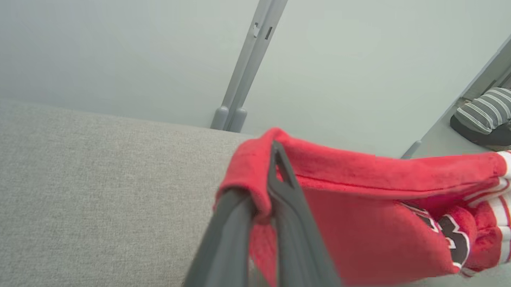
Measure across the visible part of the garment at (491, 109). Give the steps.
Actual span ≈ 36.9 cm
Endpoints: (490, 131), (493, 88)
Span in pixels = sqrt((493 - 490)^2 + (131 - 88)^2) = 43 px
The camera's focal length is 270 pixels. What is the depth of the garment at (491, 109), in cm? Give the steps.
Depth = focal length * actual span / span in pixels = 270 * 36.9 / 43 = 231.7 cm
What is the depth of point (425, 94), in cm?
89.7
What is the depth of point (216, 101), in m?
0.713
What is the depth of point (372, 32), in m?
0.710
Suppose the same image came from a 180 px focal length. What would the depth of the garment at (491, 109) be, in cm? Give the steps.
Depth = focal length * actual span / span in pixels = 180 * 36.9 / 43 = 154.5 cm
